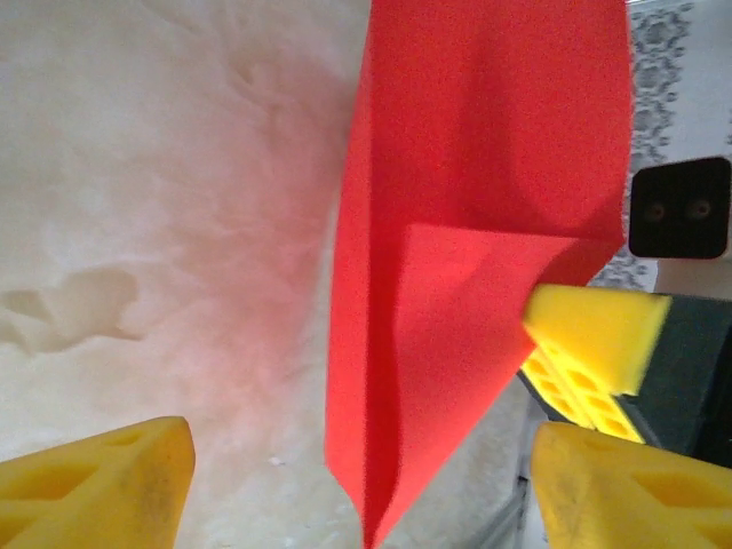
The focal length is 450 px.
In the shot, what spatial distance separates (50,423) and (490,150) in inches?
6.67

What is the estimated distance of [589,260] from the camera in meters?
0.157

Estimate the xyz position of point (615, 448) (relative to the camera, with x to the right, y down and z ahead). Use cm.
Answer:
(4.4, 2.9, 7.7)

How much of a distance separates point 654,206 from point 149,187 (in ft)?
0.681

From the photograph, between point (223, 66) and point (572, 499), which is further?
point (223, 66)

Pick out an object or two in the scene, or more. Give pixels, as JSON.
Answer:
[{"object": "paper", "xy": [458, 229]}]

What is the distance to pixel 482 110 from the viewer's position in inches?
5.91

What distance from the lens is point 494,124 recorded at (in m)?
0.151

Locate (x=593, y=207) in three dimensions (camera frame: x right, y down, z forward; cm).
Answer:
(8.2, -2.5, 15.7)

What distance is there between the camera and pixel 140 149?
15.4cm

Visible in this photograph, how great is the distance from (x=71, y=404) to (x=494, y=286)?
143mm

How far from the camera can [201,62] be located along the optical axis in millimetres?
167

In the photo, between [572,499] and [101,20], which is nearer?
[572,499]

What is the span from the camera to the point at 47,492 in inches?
2.81

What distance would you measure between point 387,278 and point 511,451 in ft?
1.822

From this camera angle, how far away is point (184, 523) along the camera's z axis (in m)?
0.191

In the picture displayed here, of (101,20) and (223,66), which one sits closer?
(101,20)

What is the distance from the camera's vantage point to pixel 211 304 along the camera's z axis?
0.611 feet
